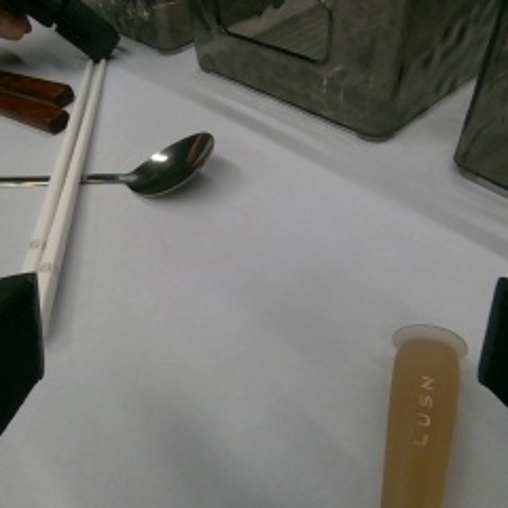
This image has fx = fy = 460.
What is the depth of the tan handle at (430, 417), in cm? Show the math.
True size ≈ 1.7 cm
Edges: (389, 414), (456, 419)
Size in pixels = √((456 − 389)² + (419 − 414)²) = 67 px
Distance from the camera = focal length × true size ÷ size in pixels = 460 × 1.7 ÷ 67 = 11.7 cm
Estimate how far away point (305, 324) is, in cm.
16.1
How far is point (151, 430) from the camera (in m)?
0.144
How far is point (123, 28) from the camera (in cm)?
35.9
